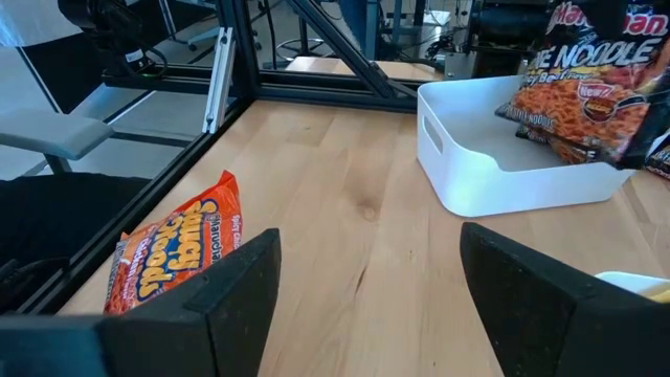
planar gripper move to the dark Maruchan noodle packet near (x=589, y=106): Right by 201 millimetres, up by 21 millimetres.
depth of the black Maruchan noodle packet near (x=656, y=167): 359 millimetres.
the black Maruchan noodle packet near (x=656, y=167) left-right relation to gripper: Right.
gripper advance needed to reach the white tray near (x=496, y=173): 173 millimetres.
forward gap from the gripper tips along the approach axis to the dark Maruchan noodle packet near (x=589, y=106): 188 millimetres.
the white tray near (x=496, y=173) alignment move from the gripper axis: Right by 126 millimetres, down by 33 millimetres.
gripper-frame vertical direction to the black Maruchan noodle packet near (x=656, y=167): Down.
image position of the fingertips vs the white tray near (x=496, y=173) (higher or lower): Lower.
